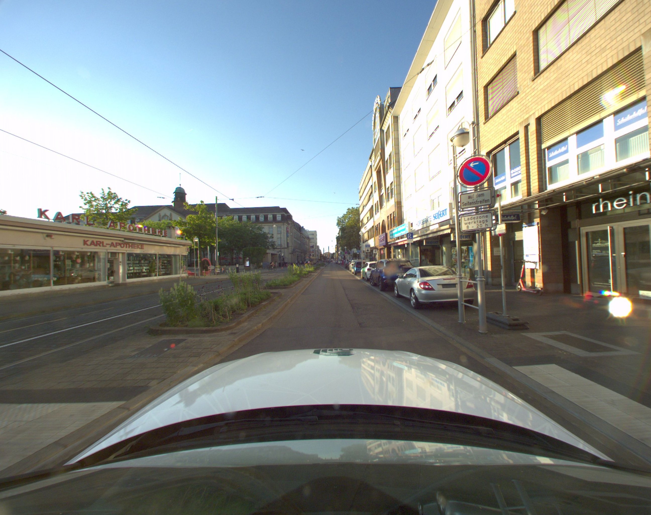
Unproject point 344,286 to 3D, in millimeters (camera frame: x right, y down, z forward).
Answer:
(884, 1873, 15137)

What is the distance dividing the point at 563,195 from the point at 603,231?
4.03 m

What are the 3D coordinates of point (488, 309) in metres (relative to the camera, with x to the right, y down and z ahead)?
(4.51, 1.49, 6.92)

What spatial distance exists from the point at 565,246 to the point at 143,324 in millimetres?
13587

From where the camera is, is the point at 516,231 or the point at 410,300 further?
the point at 516,231

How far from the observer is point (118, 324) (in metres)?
6.49

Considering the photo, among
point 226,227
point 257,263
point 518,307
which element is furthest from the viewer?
point 226,227

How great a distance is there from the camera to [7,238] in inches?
466

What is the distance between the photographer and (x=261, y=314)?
6.87m

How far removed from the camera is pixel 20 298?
40.2 feet

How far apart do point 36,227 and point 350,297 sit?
1661cm

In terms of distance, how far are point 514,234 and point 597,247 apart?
2.83m

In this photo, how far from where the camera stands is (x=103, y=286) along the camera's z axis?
55.0ft

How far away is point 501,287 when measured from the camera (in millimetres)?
10742

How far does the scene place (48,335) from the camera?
224 inches

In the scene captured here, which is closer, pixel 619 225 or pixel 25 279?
pixel 619 225

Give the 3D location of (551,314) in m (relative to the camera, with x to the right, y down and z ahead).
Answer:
(5.38, 1.41, 5.92)

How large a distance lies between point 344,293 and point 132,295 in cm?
1098

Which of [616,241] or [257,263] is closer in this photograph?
[616,241]

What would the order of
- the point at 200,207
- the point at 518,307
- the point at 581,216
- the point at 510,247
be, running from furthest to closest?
the point at 200,207
the point at 510,247
the point at 581,216
the point at 518,307

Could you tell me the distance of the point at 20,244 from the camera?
485 inches

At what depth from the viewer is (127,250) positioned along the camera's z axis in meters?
18.8

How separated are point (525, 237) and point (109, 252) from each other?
80.5 feet
